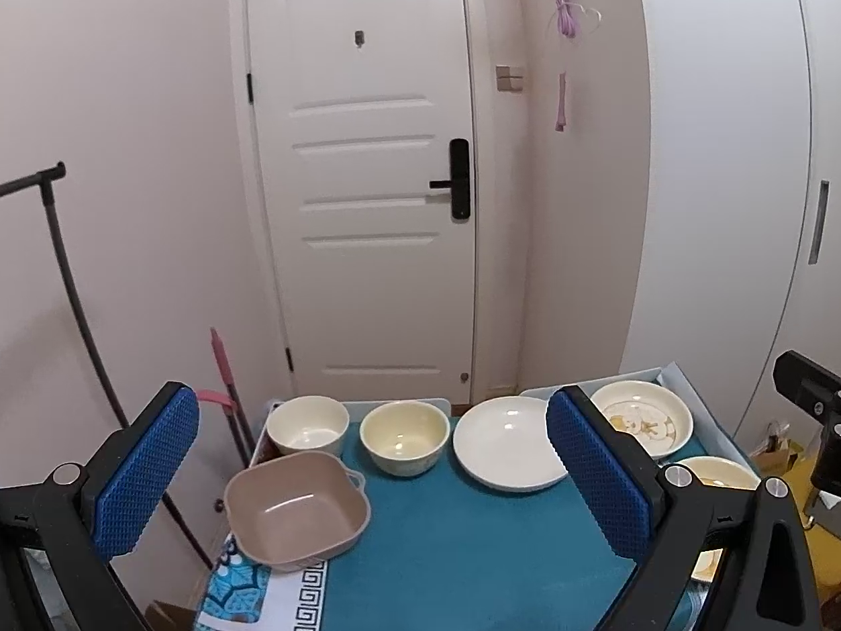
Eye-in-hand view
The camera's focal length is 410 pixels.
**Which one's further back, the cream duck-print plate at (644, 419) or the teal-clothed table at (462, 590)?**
The cream duck-print plate

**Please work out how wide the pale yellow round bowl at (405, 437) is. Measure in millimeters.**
130 millimeters

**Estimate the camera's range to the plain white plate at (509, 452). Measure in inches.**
21.5 inches

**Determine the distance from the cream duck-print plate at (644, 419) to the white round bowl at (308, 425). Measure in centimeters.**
53.9 centimeters

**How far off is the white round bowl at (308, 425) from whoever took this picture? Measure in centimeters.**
61.6 centimeters

